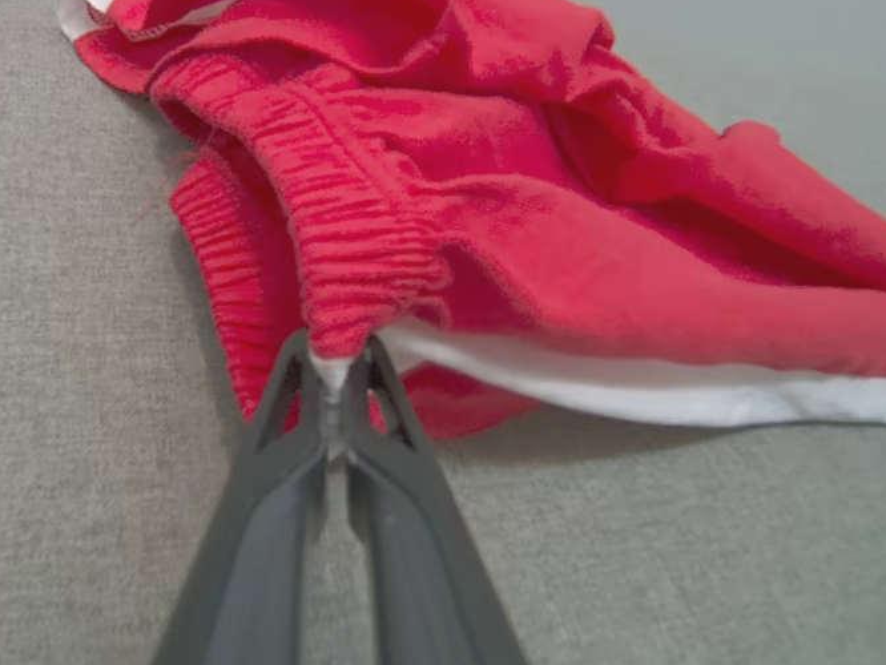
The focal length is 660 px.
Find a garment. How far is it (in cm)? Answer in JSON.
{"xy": [599, 256], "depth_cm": 15.3}
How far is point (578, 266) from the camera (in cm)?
14.9
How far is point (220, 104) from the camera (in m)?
0.155
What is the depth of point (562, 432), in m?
0.159
